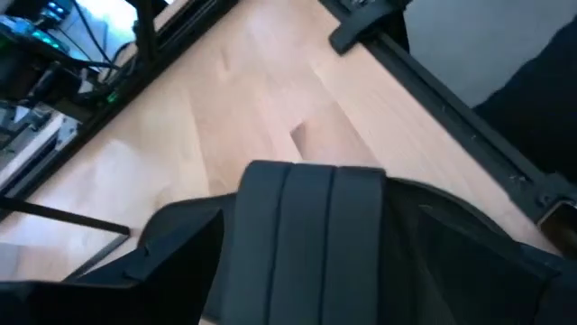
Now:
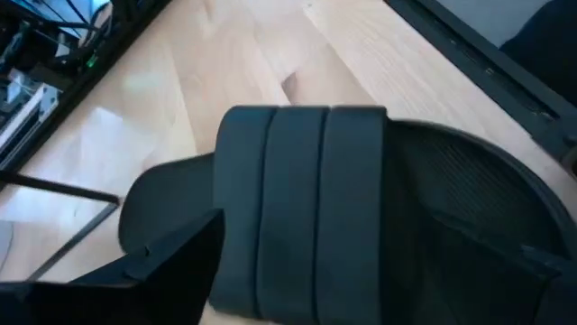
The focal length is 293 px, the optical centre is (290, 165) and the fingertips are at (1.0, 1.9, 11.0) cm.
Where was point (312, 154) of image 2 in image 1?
[319, 208]
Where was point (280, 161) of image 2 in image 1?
[291, 211]
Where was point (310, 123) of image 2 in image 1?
[321, 178]
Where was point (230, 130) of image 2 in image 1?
[250, 181]
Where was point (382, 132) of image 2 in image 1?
[379, 192]
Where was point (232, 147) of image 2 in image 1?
[251, 197]
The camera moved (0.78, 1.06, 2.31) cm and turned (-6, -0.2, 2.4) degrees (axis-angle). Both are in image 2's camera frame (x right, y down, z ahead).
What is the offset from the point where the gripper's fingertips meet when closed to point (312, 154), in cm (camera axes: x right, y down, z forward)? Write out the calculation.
In image 1: (319, 208)
Lens distortion: small
With the camera's turn undone = (319, 208) rotated by (6, 0.2, -2.4) degrees = (321, 176)
Disparity in y = 176 - 154 = 22 px
Pixels from centre = 176 - 165 = 11 px
Depth = (focal length * move down - pixels from centre * move ahead) / disparity = (293 * 1.06 - 11 * 2.31) / 22 = (310.58 - 25.41) / 22 = 285.17 / 22 = 13.0 cm
Right of the camera = (x - centre x) * depth / focal length = (312 - 290) * 13.0 / 293 = 1.0 cm
Down from the camera = (y - centre y) * depth / focal length = (154 - 165) * 13.0 / 293 = -0.5 cm
From the fingertips = (right, down, depth) - fingertips = (1.0, -0.5, 13.0) - (1.0, 1.9, 11.0) = (0.0, -2.4, 2.0) cm
Between the fingers? no
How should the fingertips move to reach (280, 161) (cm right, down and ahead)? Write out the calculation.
In image 1: (291, 211)
Lens distortion: small
With the camera's turn undone = (291, 211) rotated by (6, 0.2, -2.4) degrees = (293, 180)
Disparity in y = 180 - 161 = 19 px
Pixels from centre = 180 - 165 = 15 px
Depth = (focal length * move down - pixels from centre * move ahead) / disparity = (293 * 1.06 - 15 * 2.31) / 19 = (310.58 - 34.65) / 19 = 275.93 / 19 = 14.5 cm
Right of the camera = (x - centre x) * depth / focal length = (280 - 290) * 14.5 / 293 = -0.5 cm
Down from the camera = (y - centre y) * depth / focal length = (161 - 165) * 14.5 / 293 = -0.2 cm
From the fingertips = (right, down, depth) - fingertips = (-0.5, -0.2, 14.5) - (1.0, 1.9, 11.0) = (-1.5, -2.1, 3.5) cm
Between the fingers? no
